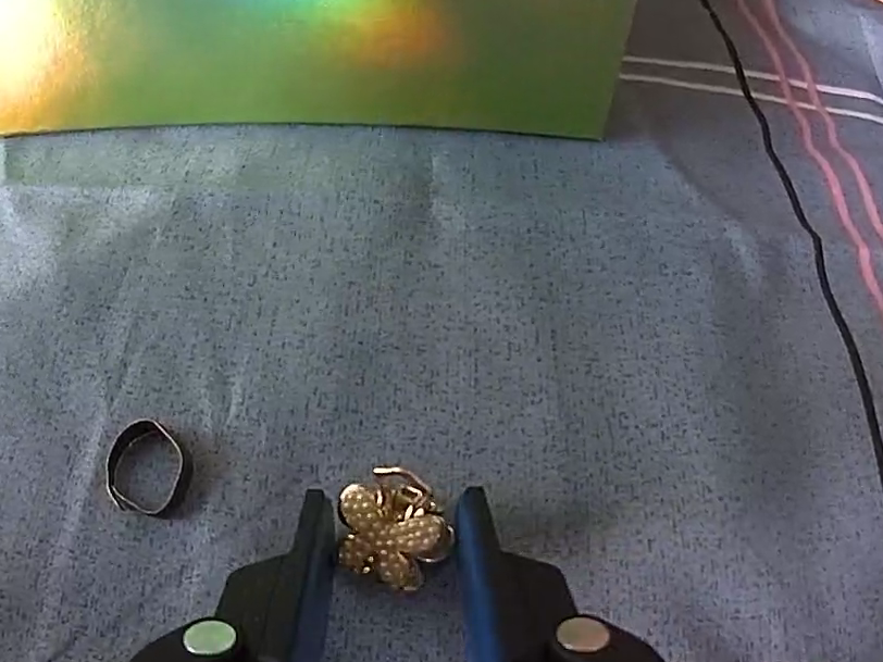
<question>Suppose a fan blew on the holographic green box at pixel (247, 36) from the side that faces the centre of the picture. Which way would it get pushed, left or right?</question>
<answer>Left</answer>
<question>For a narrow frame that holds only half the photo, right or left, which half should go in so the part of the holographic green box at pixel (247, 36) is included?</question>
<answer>Left</answer>
